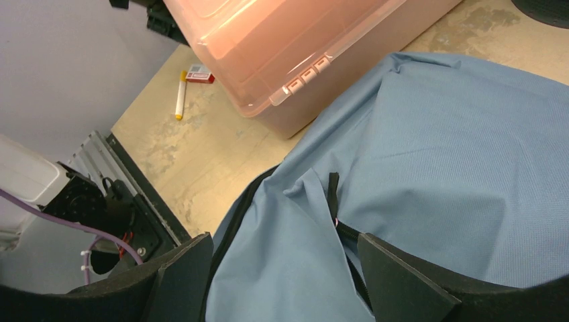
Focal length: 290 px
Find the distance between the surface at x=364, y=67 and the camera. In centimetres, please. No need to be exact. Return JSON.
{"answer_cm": 39}

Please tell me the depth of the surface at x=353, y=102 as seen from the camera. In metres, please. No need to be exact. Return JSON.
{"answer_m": 0.33}

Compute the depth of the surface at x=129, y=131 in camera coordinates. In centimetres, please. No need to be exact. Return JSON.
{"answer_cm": 65}

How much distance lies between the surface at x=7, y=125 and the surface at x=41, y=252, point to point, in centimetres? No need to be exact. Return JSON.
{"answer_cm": 27}

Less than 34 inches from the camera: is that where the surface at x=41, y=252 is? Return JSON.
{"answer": true}

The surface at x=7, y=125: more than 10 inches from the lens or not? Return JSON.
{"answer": true}

